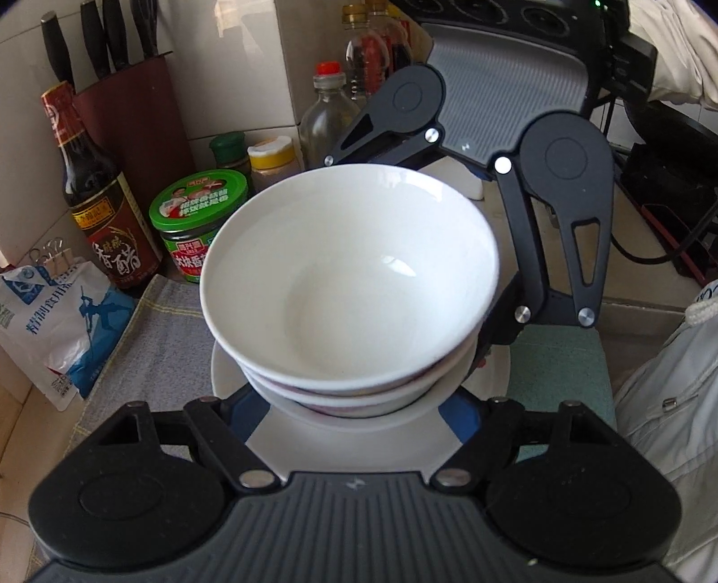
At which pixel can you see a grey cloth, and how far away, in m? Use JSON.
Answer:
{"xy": [153, 350], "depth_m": 0.260}

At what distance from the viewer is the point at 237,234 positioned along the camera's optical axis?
133mm

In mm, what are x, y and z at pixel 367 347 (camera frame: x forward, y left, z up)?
(134, -5, -19)

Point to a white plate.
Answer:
(359, 440)

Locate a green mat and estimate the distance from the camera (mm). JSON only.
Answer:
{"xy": [566, 372], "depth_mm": 209}

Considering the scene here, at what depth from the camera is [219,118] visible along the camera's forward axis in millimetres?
329

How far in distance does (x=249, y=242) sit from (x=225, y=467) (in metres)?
0.099

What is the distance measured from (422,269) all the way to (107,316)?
0.280 m

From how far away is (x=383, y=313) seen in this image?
0.482ft

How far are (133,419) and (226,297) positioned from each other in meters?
0.056

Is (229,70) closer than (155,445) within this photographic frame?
No

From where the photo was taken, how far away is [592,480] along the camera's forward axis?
0.049 m

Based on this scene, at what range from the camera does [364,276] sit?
160mm

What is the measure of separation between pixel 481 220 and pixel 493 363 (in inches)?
4.23

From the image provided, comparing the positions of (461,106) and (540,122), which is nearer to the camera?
(540,122)

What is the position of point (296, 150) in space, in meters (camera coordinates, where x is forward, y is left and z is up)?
(0.328, 0.063, 0.160)

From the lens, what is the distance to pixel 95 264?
277mm

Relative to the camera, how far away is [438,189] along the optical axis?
13.2cm

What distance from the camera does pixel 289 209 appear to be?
148 mm

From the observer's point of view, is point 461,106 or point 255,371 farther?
point 461,106
